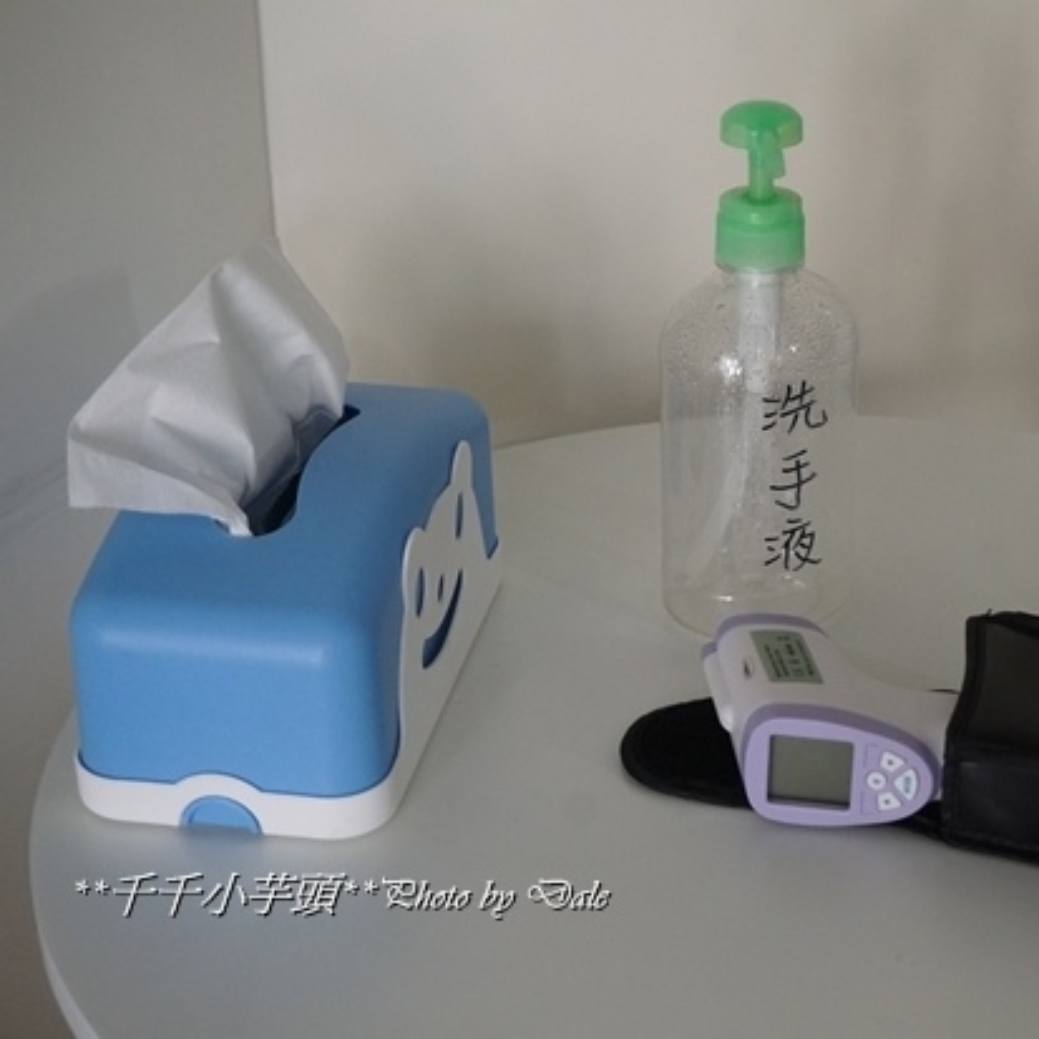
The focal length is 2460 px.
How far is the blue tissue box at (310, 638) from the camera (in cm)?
98.7
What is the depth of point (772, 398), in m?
0.988
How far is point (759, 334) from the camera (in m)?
0.988
